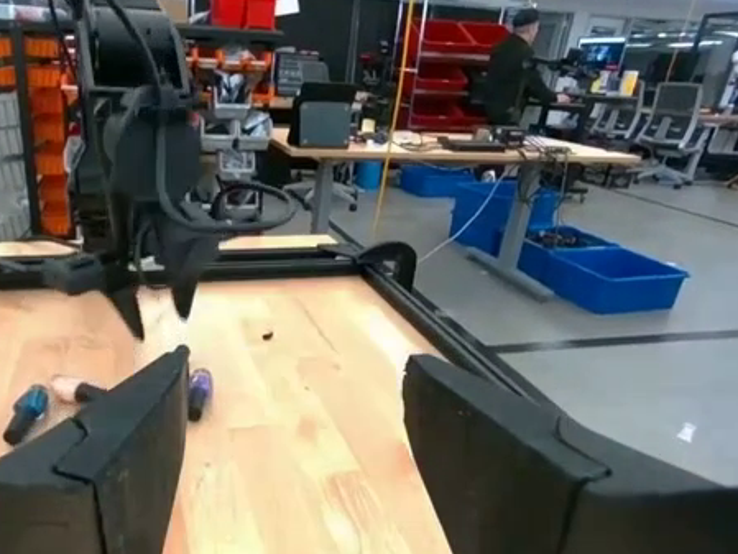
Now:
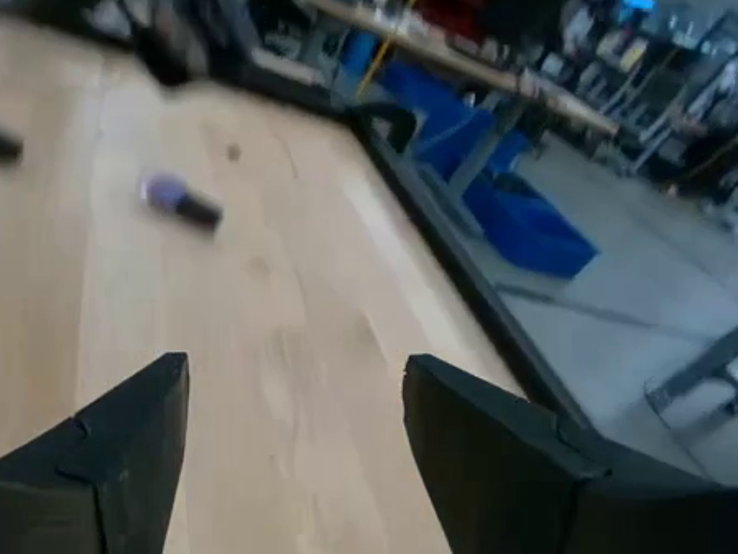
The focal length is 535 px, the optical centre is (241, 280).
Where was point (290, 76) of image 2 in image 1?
[298, 249]
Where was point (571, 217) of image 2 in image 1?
[643, 246]
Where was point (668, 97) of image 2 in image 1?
[688, 104]
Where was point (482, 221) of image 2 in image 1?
[548, 282]
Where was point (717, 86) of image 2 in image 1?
[735, 75]
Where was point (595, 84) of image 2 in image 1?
[608, 117]
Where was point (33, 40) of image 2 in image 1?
[100, 301]
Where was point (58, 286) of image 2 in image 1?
hidden
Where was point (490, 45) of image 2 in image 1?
[482, 130]
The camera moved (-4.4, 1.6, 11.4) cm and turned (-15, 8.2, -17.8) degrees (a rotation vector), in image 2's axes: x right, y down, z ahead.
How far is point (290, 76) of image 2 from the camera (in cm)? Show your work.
Match in image 1: (298, 249)
Lens distortion: small
With the camera's turn undone = (298, 249) rotated by (15, -8.2, 17.8) degrees = (252, 114)
Disparity in x = 252 - 290 = -38 px
Pixels from centre = 252 - 241 = 11 px
Depth = (focal length * move right - pixels from centre * move ahead) / disparity = (535 * (-4.4) - 11 * 11.4) / (-38) = (-2354 - 125.4) / (-38) = -2479.4 / (-38) = 65.2 cm
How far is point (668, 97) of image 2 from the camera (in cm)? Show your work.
Match in image 1: (688, 104)
Lens distortion: small
With the camera's turn undone = (688, 104) rotated by (15, -8.2, 17.8) degrees = (654, 102)
Disparity in x = 654 - 668 = -14 px
Pixels from centre = 654 - 241 = 413 px
Depth = (focal length * move right - pixels from centre * move ahead) / disparity = (535 * (-4.4) - 413 * 11.4) / (-14) = (-2354 - 4708.2) / (-14) = -7062.2 / (-14) = 504.4 cm
